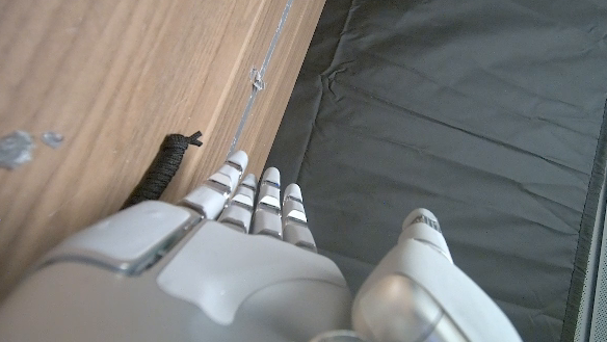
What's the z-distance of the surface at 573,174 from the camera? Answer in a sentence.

The range from the camera to the surface at 573,174 is 616 millimetres.

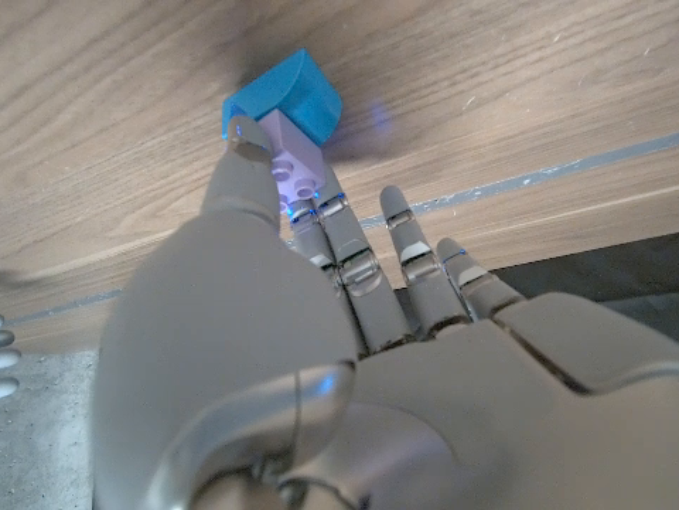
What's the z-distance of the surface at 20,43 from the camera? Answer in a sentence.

The range from the camera to the surface at 20,43 is 125 millimetres.

